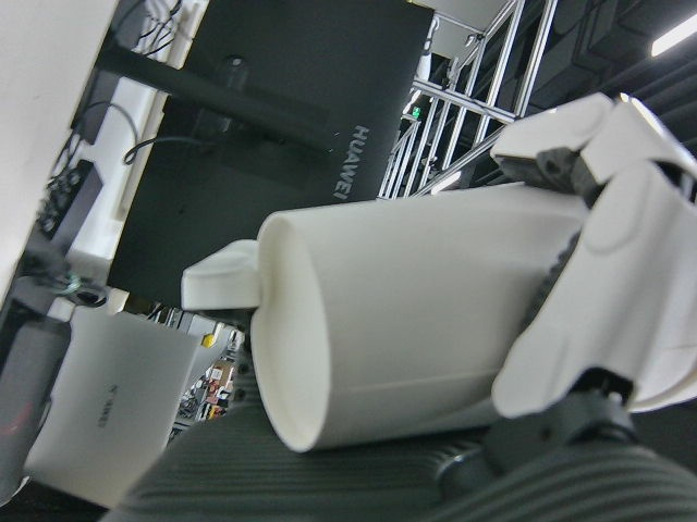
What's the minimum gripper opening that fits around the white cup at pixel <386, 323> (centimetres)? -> Probably around 7 centimetres.
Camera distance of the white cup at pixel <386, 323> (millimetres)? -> I'd say 105 millimetres.
